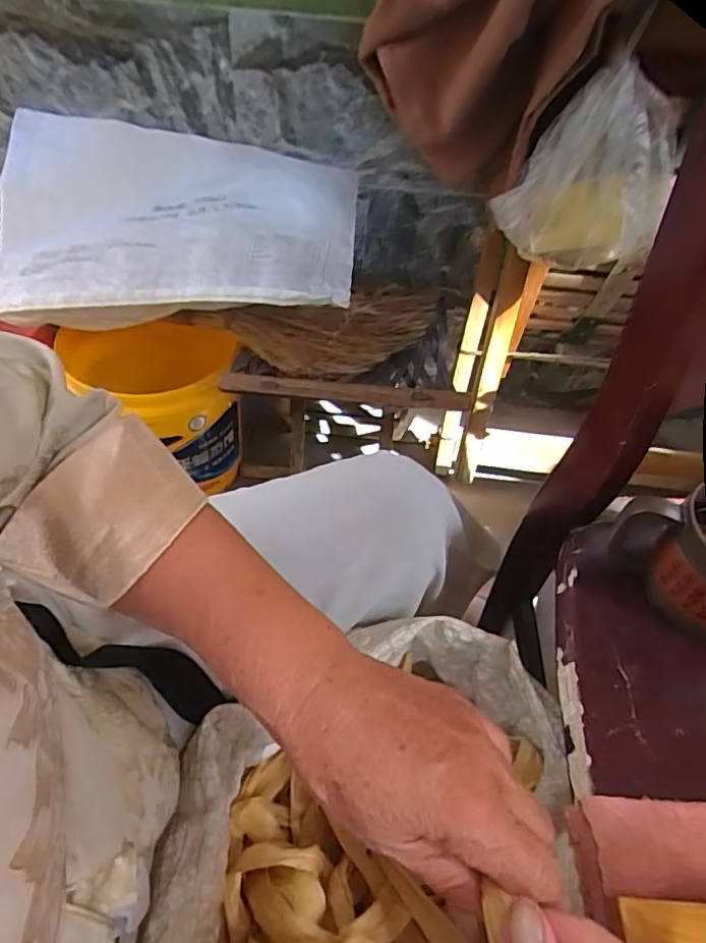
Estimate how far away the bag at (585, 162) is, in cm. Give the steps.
Edges: (658, 89), (526, 261)
Physical span ≈ 22.3 cm
Apparent span = √((658 − 526)² + (261 − 89)²) = 217 px
Focal length ≈ 590 px
Depth = focal length × physical span ÷ apparent span = 590 × 22.3 ÷ 217 = 60.6 cm
